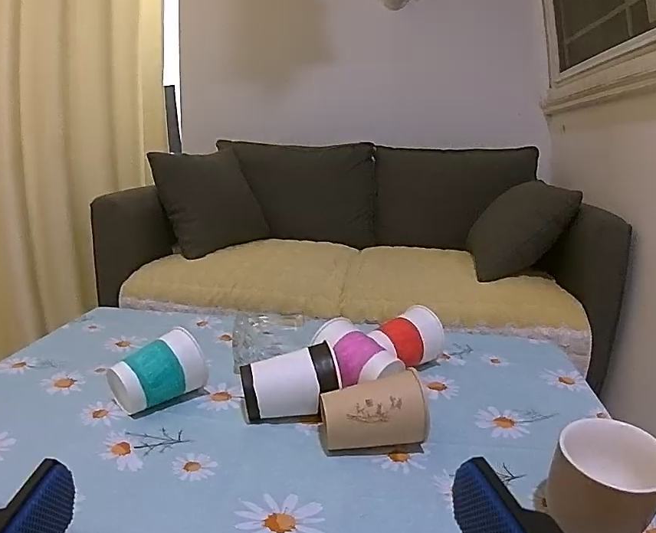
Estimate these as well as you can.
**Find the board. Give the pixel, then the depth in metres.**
Not in frame.

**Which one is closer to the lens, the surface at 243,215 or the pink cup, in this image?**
pink cup

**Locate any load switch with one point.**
No load switch in view.

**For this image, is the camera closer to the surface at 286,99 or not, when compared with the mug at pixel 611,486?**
No.

